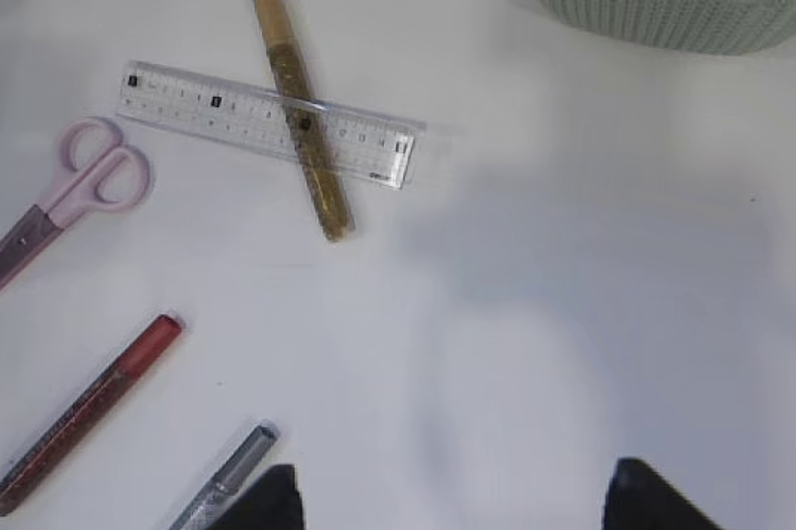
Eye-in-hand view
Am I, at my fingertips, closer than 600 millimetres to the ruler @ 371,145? yep
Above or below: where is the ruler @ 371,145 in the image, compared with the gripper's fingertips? above
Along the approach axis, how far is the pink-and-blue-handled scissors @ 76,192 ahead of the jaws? roughly 269 millimetres
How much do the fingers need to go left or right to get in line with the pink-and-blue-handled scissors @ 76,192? 181 millimetres left
